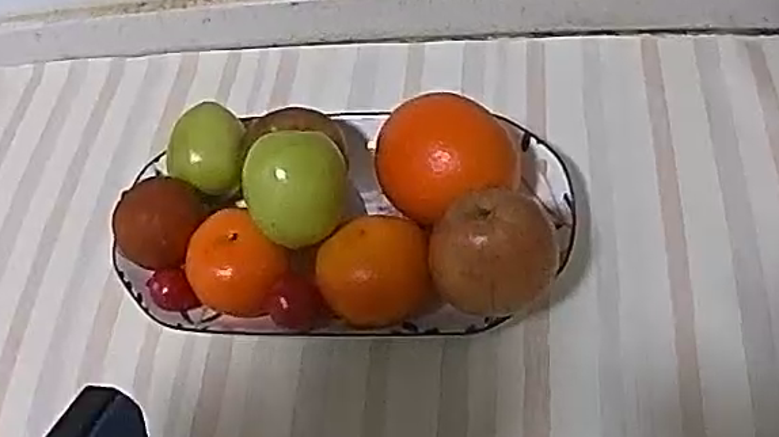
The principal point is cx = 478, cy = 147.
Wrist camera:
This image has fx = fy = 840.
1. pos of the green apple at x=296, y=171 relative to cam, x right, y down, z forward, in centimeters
(-9.1, 0.6, 41.3)
